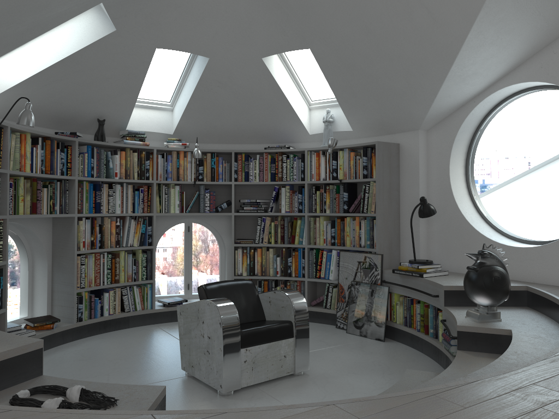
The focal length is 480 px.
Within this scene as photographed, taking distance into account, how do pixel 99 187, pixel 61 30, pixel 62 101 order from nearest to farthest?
pixel 61 30 < pixel 62 101 < pixel 99 187

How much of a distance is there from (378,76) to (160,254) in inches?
1098

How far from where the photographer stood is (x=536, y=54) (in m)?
4.20

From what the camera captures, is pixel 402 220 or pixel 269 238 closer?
pixel 402 220

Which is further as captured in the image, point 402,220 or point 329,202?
point 329,202

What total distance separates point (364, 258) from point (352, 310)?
1.88 feet

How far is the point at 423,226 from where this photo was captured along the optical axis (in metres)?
5.12

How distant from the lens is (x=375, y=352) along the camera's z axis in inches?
177

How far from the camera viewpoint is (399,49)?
13.8ft

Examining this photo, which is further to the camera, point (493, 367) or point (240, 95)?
point (240, 95)

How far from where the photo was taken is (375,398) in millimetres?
1651

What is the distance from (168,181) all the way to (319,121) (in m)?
1.94

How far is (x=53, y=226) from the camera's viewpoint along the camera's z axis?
5.05 metres

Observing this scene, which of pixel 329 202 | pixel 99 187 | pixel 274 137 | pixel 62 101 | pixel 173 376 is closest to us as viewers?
pixel 173 376

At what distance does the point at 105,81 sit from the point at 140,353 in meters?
2.66

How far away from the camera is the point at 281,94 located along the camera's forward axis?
548 cm

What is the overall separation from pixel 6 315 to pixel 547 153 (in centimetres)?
3435

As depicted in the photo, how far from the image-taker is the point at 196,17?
4629 millimetres

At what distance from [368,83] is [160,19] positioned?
2083 millimetres

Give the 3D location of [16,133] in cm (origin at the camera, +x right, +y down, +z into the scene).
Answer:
(-231, -54, 426)

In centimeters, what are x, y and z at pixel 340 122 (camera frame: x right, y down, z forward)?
(73, -86, 576)

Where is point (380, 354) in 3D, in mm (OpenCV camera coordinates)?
(925, 1461, 4420)

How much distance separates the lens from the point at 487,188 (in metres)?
33.1
